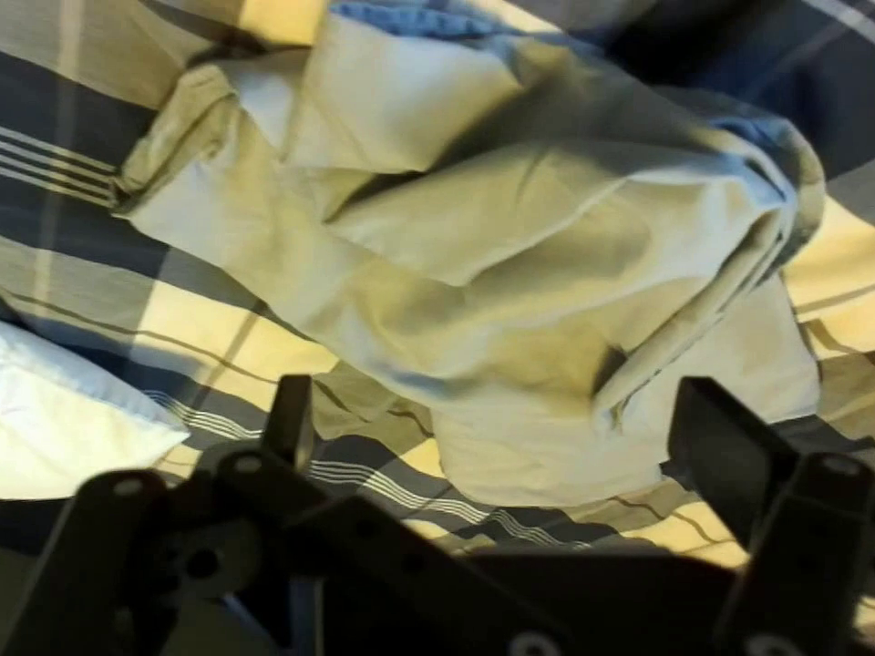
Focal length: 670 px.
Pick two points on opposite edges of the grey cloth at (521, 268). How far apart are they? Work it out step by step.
Physical size ≈ 45.3 cm
Edge pixels: (151, 128), (816, 380)
Size in pixels = √((816 − 151)² + (380 − 128)²) = 711 px
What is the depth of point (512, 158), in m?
0.308
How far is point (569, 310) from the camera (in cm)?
36.6
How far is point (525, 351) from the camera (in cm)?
47.9
